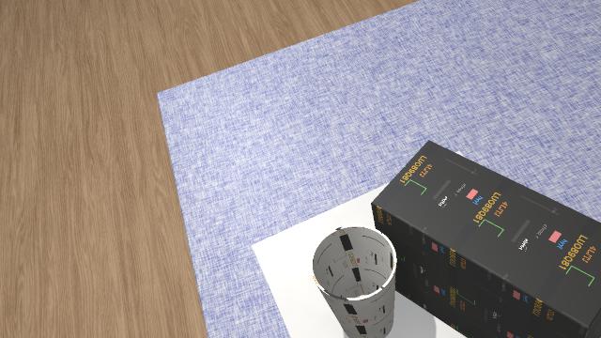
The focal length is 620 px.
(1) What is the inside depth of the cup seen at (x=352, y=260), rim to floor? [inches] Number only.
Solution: 4.9
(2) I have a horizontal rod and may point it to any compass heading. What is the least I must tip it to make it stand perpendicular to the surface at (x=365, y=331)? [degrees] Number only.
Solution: 6
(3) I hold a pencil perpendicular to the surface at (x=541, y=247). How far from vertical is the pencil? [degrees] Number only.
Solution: 0
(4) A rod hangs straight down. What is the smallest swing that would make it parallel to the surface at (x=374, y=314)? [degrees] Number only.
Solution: 6
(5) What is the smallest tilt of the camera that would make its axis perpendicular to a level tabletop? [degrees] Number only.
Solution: 41
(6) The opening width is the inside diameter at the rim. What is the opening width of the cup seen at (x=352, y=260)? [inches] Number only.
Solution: 3.2
